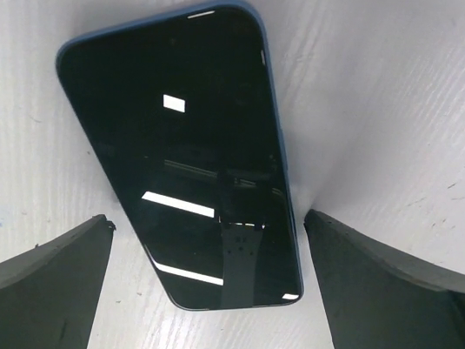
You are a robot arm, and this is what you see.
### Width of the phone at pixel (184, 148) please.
2.9 in wide.

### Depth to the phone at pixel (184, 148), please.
5.1 in, roughly.

